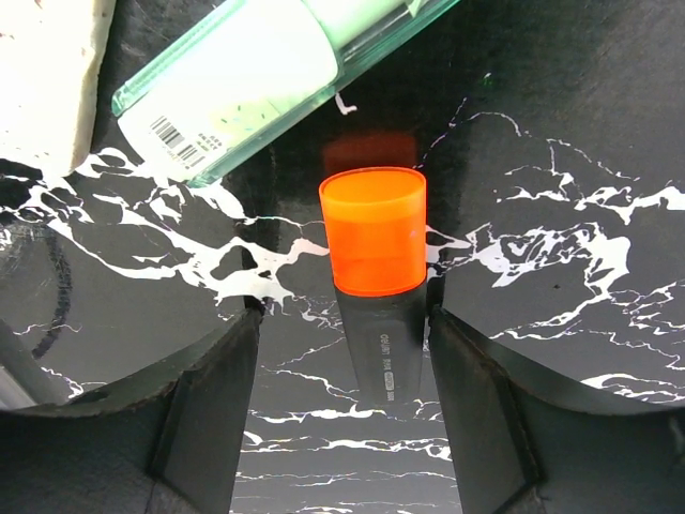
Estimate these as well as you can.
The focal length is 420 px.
To reach the red-capped black marker seen at (375, 257) starting at the pale bar seen at (54, 75), which would be the wrong way to move in the image, right or left?
Options: left | right
left
If the arm must approach the red-capped black marker seen at (375, 257) from the side without crossing over the pale bar seen at (54, 75) in the image, should it come from the left or right?
Options: left | right
right
In a top-to-bottom list of what's in the photo, would the red-capped black marker seen at (375, 257) be placed ahead of the green stick seen at (268, 75)?
Options: yes | no
no
